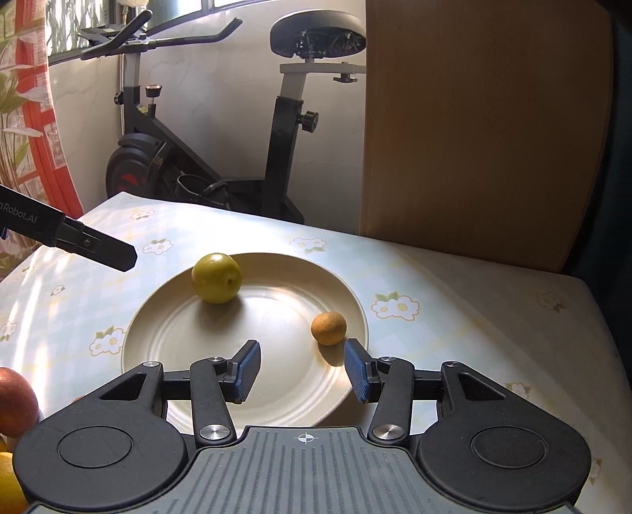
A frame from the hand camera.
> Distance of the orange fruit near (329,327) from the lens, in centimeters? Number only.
21.6
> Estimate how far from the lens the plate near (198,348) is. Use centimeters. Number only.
23.1
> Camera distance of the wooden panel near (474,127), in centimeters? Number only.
25.5
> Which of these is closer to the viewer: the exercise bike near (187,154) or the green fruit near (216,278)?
green fruit
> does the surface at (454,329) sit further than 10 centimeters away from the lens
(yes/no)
Yes.
